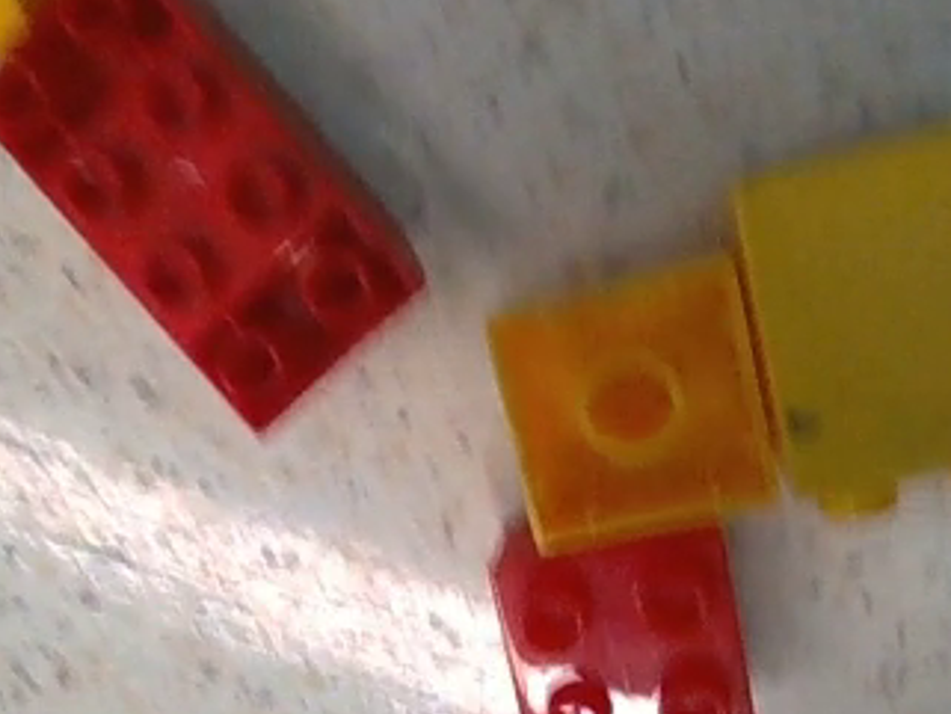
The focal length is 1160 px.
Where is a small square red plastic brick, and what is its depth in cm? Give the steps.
Location: (623, 641)
Edges: (509, 655), (740, 616)
Size in pixels = √((740 - 509)² + (655 - 616)²) = 234 px
True size ≈ 3.2 cm
Distance = focal length · true size / size in pixels = 1160 · 3.2 / 234 = 15.9 cm
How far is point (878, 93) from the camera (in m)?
0.152
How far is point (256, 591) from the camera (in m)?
0.187
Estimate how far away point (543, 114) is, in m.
0.162
